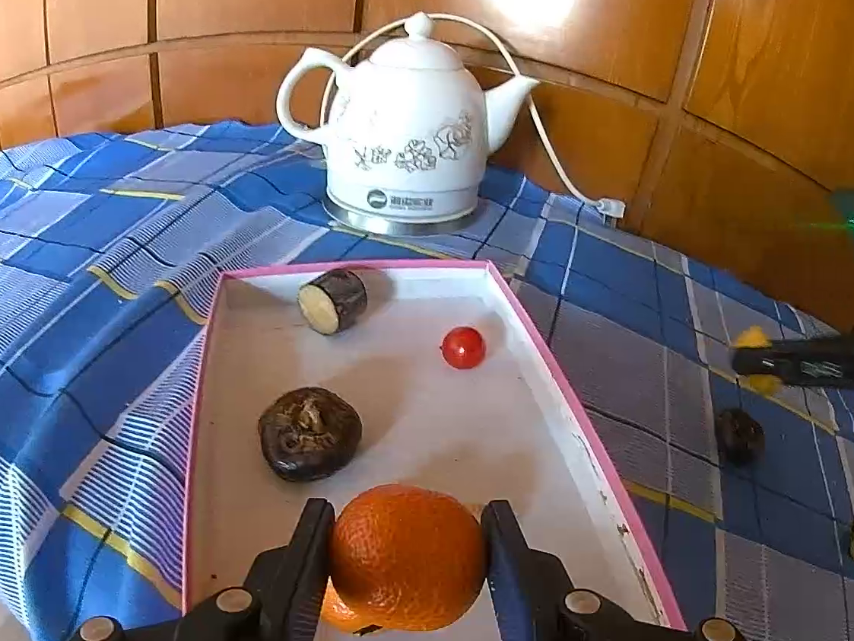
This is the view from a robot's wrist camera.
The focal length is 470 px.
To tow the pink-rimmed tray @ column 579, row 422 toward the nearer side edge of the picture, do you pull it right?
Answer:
Yes
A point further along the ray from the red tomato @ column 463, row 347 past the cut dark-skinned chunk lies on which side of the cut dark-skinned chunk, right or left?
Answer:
Left
